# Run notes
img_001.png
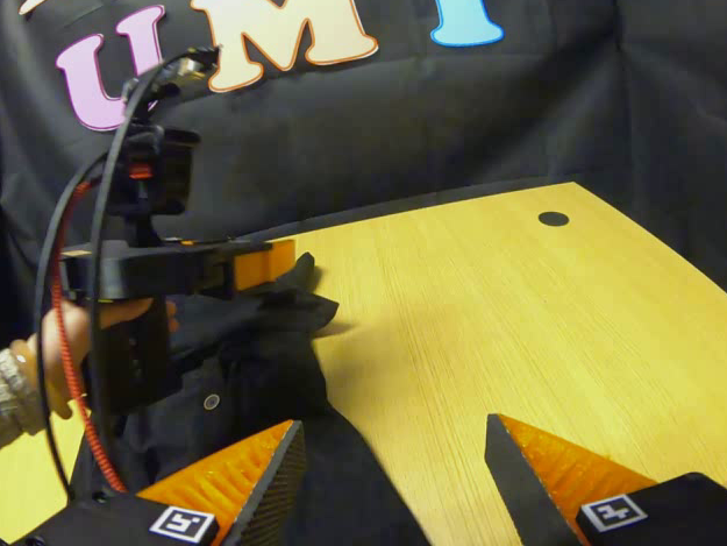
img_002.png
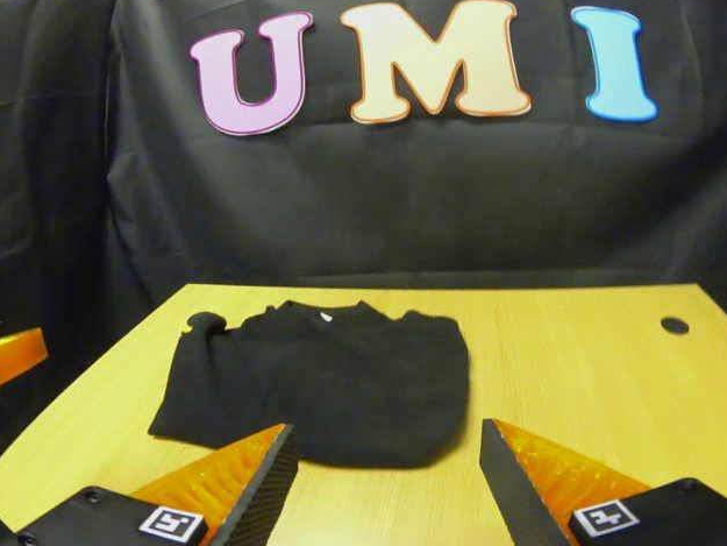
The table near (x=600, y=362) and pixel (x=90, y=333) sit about 1176 millimeters from each other.
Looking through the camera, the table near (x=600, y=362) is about 428 millimeters away.
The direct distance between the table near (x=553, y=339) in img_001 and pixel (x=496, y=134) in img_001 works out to 631 millimeters.
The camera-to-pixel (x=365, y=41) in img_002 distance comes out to 641 millimeters.
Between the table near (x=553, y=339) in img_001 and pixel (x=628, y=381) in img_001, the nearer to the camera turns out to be pixel (x=628, y=381) in img_001.
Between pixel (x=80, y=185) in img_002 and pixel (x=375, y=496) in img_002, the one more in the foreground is pixel (x=375, y=496) in img_002.
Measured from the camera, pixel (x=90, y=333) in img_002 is 864 millimeters away.
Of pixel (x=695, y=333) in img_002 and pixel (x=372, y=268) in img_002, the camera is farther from pixel (x=372, y=268) in img_002.
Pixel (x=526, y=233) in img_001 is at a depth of 568 millimeters.
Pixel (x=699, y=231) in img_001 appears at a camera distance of 696 millimeters.
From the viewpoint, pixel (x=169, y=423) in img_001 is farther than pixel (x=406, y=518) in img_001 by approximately 109 millimeters.
